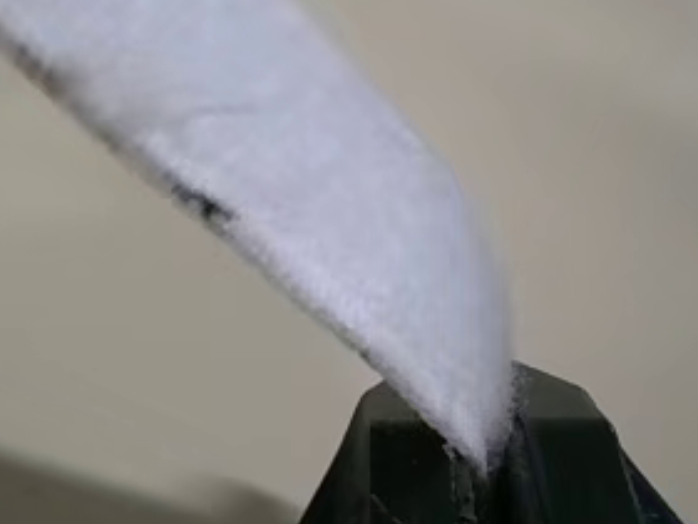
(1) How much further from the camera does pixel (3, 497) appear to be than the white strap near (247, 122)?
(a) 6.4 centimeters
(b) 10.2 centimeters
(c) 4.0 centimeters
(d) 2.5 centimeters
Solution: c
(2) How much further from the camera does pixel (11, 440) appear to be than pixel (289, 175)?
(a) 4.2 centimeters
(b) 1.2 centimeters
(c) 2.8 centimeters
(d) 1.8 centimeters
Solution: a
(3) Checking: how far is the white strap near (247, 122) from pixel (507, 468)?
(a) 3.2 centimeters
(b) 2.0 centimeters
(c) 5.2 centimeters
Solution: a
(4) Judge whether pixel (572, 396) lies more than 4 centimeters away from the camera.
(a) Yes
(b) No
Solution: a
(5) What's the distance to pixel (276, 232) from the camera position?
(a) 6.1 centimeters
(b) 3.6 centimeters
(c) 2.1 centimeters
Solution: a
